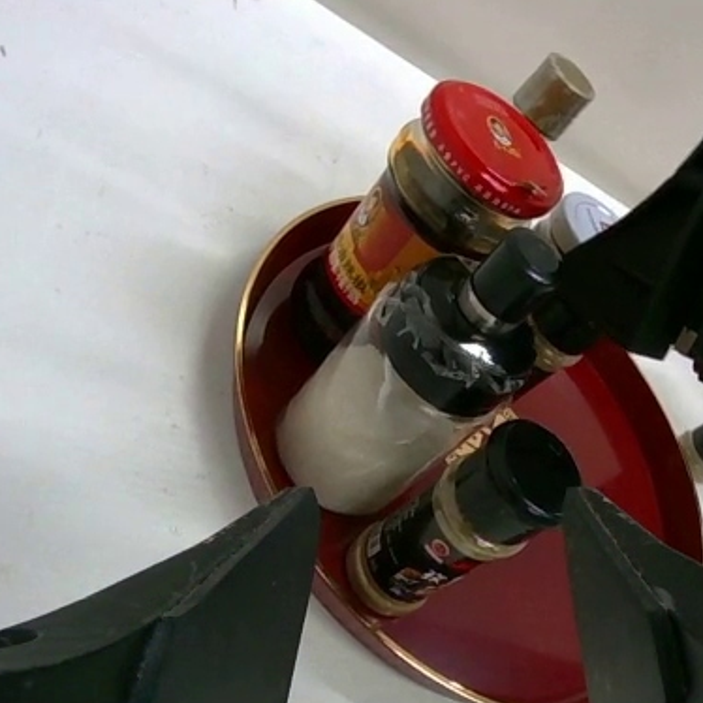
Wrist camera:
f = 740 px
- Determine how far the end effector tips are from the round tray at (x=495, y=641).
- About 20.6 cm.
